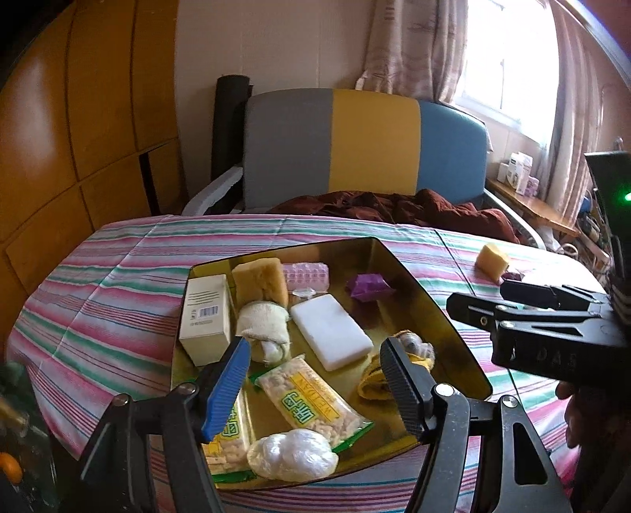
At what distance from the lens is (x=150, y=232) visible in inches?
19.41

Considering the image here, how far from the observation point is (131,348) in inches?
9.76

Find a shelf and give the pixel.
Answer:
[529,201]

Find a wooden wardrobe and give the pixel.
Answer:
(79, 118)

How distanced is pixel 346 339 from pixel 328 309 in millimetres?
49

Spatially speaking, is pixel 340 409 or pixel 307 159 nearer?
pixel 340 409

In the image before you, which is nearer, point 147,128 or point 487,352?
point 487,352

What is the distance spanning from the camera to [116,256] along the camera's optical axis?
1.363 feet

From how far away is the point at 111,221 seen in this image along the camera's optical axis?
27.95 inches

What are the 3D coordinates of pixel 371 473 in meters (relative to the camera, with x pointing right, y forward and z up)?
(0.050, 0.155, -0.172)

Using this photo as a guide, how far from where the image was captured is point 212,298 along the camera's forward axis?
10.07 inches

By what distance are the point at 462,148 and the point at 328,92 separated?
642 mm

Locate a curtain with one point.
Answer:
(414, 43)

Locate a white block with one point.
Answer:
(331, 331)

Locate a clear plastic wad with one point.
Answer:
(292, 455)

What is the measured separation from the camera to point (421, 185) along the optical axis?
3.027ft

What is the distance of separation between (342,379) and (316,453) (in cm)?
10.5

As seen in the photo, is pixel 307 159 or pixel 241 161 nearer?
pixel 307 159

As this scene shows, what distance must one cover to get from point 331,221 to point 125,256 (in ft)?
1.542

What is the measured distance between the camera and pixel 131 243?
0.455 meters

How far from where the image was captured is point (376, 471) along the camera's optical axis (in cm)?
15.7

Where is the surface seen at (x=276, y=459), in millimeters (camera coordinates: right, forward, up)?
(-27, 135, -130)

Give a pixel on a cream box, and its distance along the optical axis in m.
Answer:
(206, 320), 0.229 m
